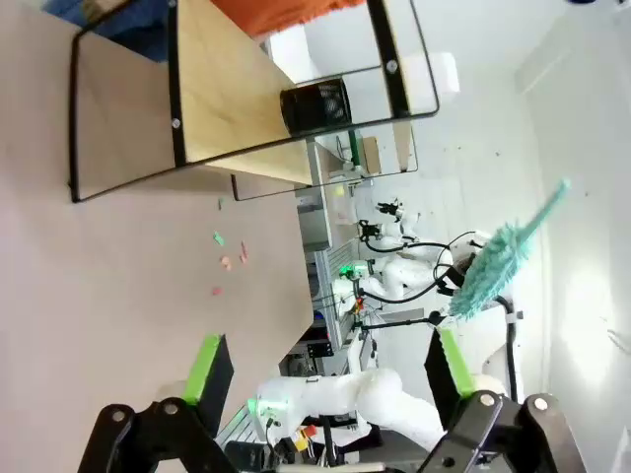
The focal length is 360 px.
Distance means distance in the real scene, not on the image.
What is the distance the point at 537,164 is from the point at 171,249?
12.119 feet

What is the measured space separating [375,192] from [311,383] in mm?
3002

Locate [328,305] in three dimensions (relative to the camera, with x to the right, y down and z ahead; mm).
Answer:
(72, 380, 2094)

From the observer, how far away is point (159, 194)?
47.5 cm

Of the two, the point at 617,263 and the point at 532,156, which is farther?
the point at 532,156

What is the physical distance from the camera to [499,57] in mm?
2709

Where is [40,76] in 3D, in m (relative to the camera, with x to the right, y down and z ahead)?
(-0.296, -0.177, 0.271)

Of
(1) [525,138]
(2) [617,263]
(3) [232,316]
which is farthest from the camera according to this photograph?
(1) [525,138]

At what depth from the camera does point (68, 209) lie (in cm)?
31.6

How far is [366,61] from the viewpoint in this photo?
2727 millimetres

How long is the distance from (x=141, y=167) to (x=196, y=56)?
202mm

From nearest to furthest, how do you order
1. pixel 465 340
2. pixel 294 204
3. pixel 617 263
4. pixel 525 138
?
pixel 294 204, pixel 617 263, pixel 525 138, pixel 465 340

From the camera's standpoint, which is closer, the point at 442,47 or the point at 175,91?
the point at 175,91

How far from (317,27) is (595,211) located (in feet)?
8.22

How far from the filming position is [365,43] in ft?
8.10

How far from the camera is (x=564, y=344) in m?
2.90

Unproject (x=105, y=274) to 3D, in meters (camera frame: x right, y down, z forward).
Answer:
(-0.242, 0.038, 0.361)

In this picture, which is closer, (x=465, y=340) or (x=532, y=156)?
(x=532, y=156)

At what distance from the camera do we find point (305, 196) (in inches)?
80.52

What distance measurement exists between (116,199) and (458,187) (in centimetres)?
354.1

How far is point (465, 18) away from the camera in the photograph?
2163 millimetres

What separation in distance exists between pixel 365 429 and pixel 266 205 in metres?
1.97

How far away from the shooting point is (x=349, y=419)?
2.39 metres
